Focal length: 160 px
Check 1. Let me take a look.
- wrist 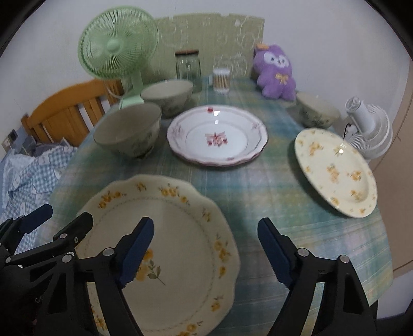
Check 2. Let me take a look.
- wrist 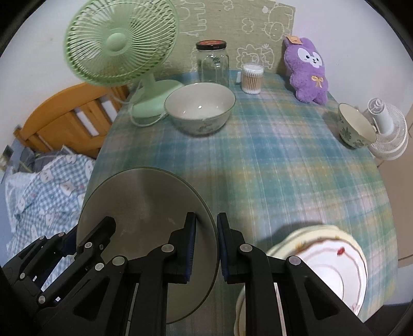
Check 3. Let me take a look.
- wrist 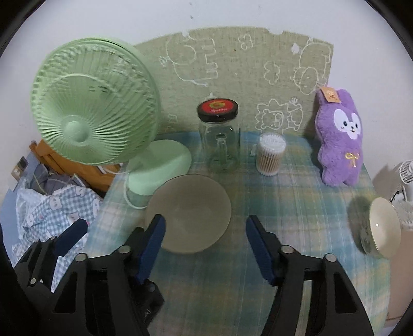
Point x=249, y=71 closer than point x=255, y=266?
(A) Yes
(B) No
(B) No
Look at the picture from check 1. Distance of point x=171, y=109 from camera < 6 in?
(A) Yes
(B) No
(B) No
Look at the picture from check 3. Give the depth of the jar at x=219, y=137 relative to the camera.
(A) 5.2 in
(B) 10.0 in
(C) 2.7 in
(B) 10.0 in
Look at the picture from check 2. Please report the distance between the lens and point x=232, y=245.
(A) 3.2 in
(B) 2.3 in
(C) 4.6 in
(A) 3.2 in
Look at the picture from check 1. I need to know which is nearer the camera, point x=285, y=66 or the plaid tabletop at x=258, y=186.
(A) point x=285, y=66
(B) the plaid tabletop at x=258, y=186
(B) the plaid tabletop at x=258, y=186
